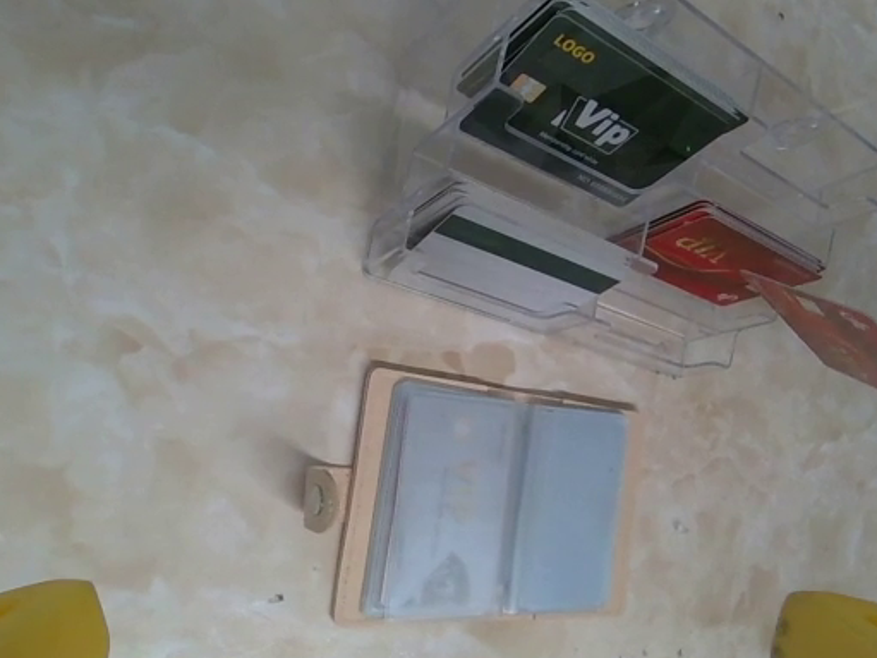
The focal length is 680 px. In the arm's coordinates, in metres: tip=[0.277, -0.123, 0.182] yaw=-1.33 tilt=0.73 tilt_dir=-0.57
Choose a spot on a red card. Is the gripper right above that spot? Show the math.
Red card: at (841, 334)
Where the gripper would land: (174, 479)
Error right in the image ≈ 0.196 m
Error up in the image ≈ 0.053 m
Image right, in the arm's axes = (cos(yaw), sin(yaw)) = (cos(-1.33), sin(-1.33)) = (0.238, -0.971)
Image up, in the arm's axes = (-sin(yaw), cos(yaw)) = (0.971, 0.238)
Move = error right × image right + error up × image up = 0.196 × (0.238, -0.971) + 0.053 × (0.971, 0.238) = (0.098, -0.178) m
Target = tip + move = (0.277, -0.123) + (0.098, -0.178) = (0.375, -0.301) m
Length of the move = √(0.098² + (-0.178)²) = 0.203 m
Lined up (within 0.02 m)? 0.203 ≥ 0.02, so no
